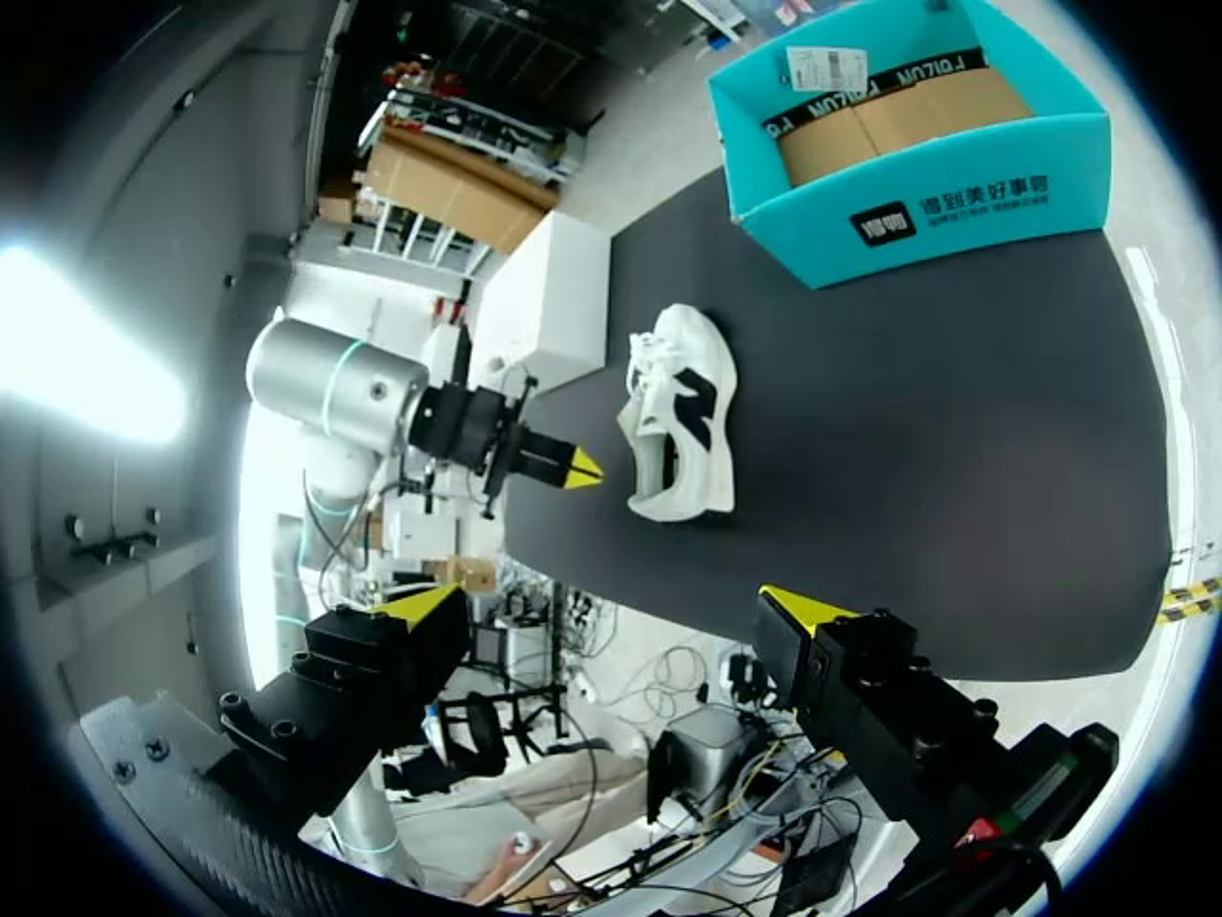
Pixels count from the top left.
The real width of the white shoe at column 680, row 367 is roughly 12.8 cm.
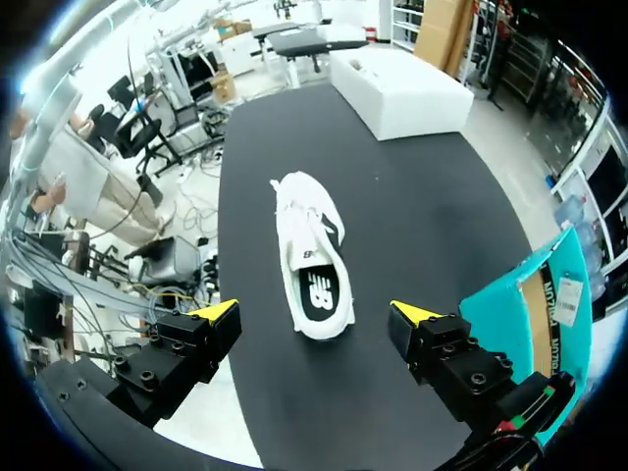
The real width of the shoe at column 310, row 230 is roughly 7.9 cm.
